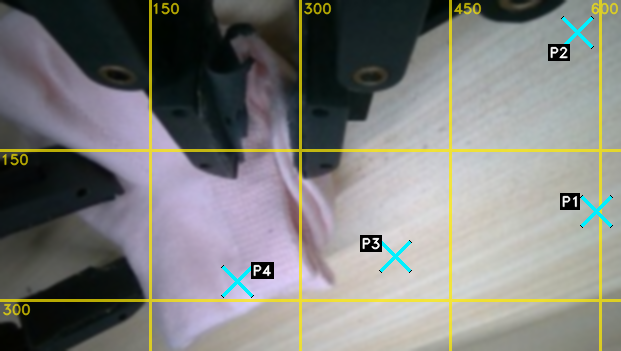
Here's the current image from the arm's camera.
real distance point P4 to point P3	2.3 in
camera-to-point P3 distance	5.5 in
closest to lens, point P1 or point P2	point P2
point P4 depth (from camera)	4.1 in
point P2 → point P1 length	2.0 in
